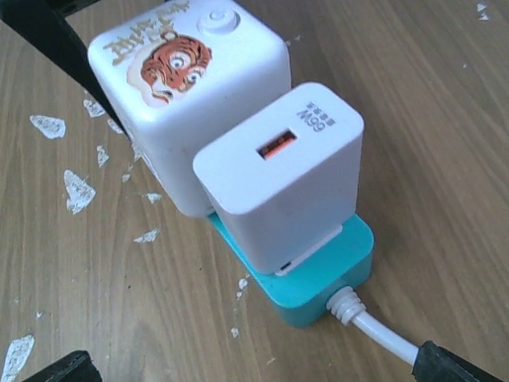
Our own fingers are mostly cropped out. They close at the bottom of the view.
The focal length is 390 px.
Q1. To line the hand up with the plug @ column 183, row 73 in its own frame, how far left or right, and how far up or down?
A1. 2.3 centimetres to the left / 6.5 centimetres up.

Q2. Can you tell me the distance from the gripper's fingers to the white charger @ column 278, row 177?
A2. Approximately 5.1 centimetres.

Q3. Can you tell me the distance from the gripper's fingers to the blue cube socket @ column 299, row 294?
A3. Approximately 5.3 centimetres.

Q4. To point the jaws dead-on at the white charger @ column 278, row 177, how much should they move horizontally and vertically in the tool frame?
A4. 0.5 centimetres to the right / 4.0 centimetres up.

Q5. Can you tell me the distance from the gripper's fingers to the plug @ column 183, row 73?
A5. Approximately 9.0 centimetres.

